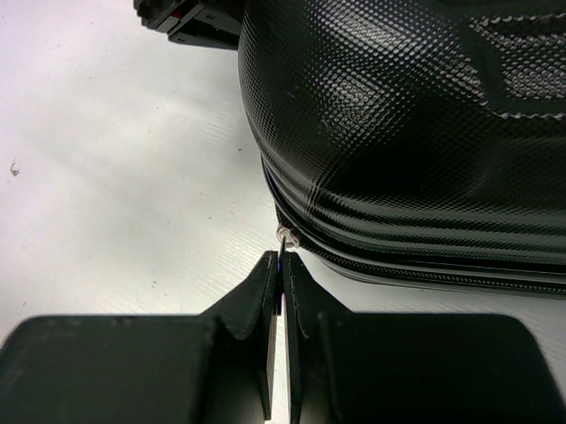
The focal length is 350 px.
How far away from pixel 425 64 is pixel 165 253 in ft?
0.873

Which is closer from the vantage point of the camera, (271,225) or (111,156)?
(271,225)

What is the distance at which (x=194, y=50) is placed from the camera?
0.366m

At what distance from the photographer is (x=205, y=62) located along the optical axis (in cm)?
35.9

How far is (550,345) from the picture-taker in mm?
230

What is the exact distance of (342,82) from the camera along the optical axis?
0.097 meters

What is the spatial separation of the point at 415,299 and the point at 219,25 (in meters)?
0.238

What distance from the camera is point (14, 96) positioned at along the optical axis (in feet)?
1.315

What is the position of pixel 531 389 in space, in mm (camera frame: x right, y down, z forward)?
(21, 15, 29)

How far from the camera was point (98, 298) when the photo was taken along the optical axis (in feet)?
0.998

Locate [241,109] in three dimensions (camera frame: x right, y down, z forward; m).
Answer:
(-0.036, -0.096, 0.332)

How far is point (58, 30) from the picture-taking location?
0.420 meters

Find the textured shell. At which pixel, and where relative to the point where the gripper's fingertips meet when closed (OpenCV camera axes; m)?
(398,106), offset (0.032, -0.049, -0.054)

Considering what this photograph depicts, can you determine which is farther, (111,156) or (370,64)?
(111,156)

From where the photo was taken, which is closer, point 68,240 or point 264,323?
point 264,323

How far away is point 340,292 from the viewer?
0.870ft

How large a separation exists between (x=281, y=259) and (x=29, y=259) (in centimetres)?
31.5

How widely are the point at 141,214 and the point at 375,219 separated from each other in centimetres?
25.3
